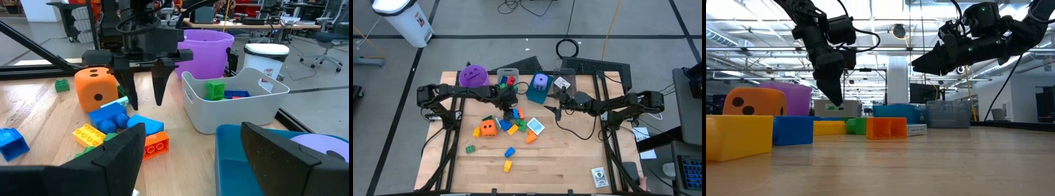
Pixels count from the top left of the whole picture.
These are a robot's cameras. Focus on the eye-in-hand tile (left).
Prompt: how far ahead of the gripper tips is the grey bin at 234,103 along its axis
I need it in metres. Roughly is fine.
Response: 0.19 metres

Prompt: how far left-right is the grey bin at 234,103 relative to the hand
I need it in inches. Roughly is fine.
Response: Right by 4 inches

